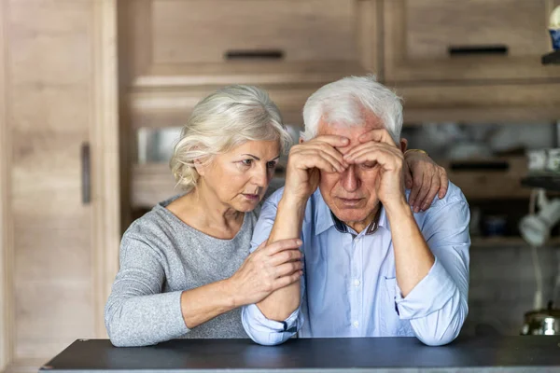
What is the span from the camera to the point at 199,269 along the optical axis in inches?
70.4

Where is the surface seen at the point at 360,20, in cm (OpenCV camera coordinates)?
(33, -68, 294)

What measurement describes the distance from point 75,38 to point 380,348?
2070 mm

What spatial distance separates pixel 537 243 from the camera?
2934 millimetres

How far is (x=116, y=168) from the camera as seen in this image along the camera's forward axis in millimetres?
2863

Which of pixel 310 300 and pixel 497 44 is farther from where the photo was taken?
pixel 497 44

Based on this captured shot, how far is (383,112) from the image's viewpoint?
1565mm

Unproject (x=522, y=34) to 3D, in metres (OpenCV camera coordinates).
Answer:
(0.98, -0.62, 2.93)

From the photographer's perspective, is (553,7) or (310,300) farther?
(553,7)

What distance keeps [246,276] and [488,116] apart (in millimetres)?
1877

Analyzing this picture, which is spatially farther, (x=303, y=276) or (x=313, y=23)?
(x=313, y=23)

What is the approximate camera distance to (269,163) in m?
1.77

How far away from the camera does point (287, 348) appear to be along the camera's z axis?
4.22ft

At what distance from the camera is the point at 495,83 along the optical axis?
9.67ft

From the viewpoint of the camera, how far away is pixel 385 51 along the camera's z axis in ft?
9.61

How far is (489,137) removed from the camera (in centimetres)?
303

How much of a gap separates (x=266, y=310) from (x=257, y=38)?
174 cm

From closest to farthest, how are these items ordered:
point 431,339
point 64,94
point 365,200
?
point 431,339, point 365,200, point 64,94

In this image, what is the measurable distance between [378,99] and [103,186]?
1.61 m

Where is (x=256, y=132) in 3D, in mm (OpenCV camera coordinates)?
(-56, -127, 1706)

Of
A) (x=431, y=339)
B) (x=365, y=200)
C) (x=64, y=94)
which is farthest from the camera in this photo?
(x=64, y=94)

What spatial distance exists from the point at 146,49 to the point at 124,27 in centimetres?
12

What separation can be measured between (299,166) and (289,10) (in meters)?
1.61
